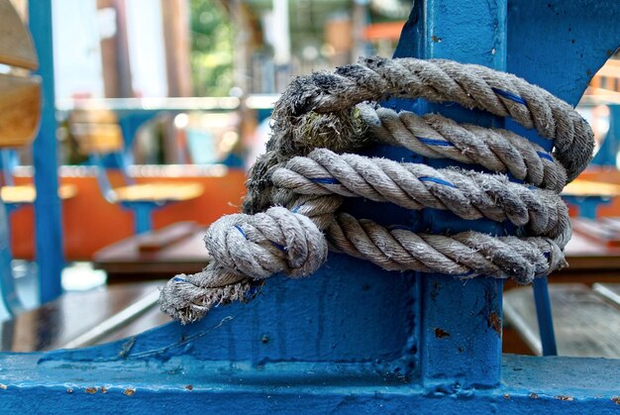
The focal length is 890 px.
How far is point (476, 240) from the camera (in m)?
1.71
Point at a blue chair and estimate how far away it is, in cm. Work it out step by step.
Location: (111, 147)
Opposite edges: (71, 113), (160, 207)
Span in the image = √((160 − 71)² + (207 − 113)²) = 129 px
Real span ≈ 62.0 cm
Distance from the camera = focal length × real span ÷ span in the image = 890 × 62.0 ÷ 129 = 427.8 cm
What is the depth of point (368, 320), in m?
1.83
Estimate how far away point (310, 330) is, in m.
1.83
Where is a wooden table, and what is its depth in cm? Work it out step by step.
Location: (153, 260)
Opposite edges: (94, 264), (207, 254)
Span in the image = √((207 − 94)² + (264 − 254)²) = 113 px
Real span ≈ 38.7 cm
Distance from the camera = focal length × real span ÷ span in the image = 890 × 38.7 ÷ 113 = 304.8 cm
